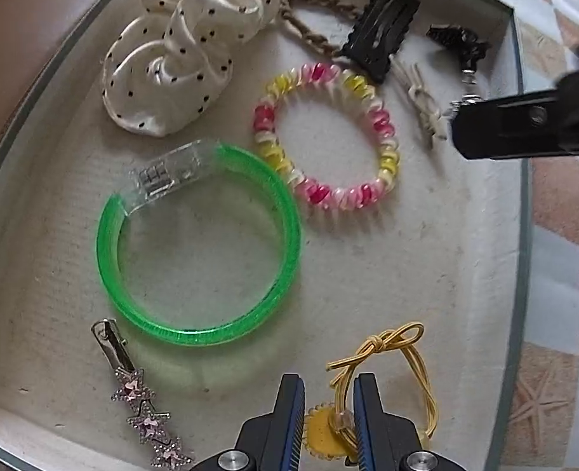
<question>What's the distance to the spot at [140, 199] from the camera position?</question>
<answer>15 cm.</answer>
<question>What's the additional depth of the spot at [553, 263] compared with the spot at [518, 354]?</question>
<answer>5 cm.</answer>
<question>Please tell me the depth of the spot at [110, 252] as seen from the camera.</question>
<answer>13 cm.</answer>
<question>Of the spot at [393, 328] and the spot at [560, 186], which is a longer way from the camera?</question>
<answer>The spot at [560, 186].</answer>
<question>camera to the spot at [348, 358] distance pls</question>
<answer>14 cm.</answer>
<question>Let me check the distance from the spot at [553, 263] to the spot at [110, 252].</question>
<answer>21 cm.</answer>
